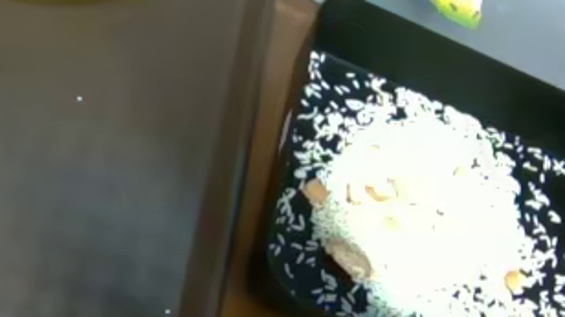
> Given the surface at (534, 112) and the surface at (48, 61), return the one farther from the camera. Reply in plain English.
Of the two, the surface at (534, 112) and the surface at (48, 61), the farther is the surface at (534, 112).
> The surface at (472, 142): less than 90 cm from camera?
Yep.
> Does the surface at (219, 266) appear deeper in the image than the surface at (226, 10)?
Nope.
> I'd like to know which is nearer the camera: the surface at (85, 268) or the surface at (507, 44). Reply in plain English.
Measured from the camera, the closer of the surface at (85, 268) and the surface at (507, 44) is the surface at (85, 268).
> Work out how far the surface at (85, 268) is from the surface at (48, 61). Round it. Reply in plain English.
The distance from the surface at (85, 268) to the surface at (48, 61) is 11 cm.
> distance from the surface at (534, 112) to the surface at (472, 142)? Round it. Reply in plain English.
Going straight from the surface at (534, 112) to the surface at (472, 142) covers 4 cm.
